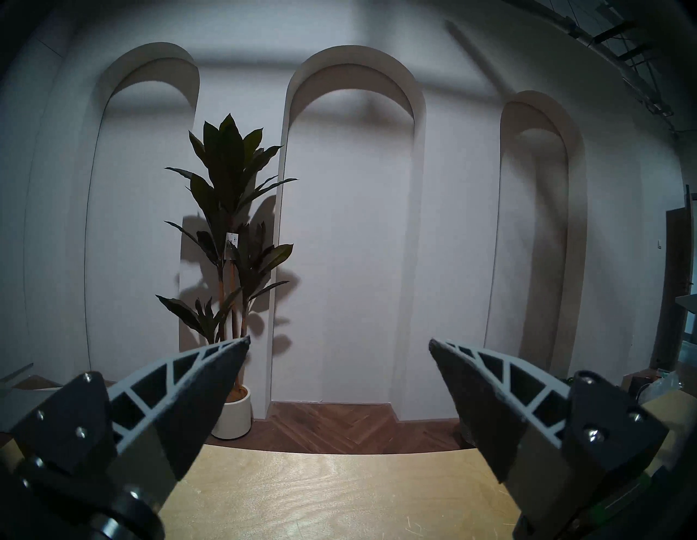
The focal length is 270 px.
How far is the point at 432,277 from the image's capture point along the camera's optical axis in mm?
1495

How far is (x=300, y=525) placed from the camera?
0.650 ft

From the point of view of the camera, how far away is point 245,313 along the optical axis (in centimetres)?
134.9

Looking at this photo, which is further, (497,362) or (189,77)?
(189,77)

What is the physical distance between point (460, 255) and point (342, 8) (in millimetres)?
1646

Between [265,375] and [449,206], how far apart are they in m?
1.413

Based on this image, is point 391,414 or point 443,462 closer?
point 443,462

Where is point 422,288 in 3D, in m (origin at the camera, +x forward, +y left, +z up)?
(1.492, -0.451, -0.113)

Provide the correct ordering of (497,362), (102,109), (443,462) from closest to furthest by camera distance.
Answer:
(497,362) < (443,462) < (102,109)

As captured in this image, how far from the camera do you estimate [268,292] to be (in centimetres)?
140.3

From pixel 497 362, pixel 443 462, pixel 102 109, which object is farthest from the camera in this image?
pixel 102 109

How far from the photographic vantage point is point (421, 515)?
0.213 metres

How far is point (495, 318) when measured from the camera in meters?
1.751

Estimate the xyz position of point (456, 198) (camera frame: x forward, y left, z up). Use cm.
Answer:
(148.1, -65.1, 40.2)

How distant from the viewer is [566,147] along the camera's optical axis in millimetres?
1721

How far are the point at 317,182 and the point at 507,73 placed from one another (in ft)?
4.768

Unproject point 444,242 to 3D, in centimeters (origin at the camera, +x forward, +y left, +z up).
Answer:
(148.9, -58.0, 15.1)

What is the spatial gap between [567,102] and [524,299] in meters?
1.478

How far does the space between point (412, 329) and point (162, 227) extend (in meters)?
1.593

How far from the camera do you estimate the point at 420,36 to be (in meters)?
1.397

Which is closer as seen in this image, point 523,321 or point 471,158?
point 471,158

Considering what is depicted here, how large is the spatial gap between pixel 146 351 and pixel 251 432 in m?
0.855

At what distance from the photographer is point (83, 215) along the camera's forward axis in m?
1.392
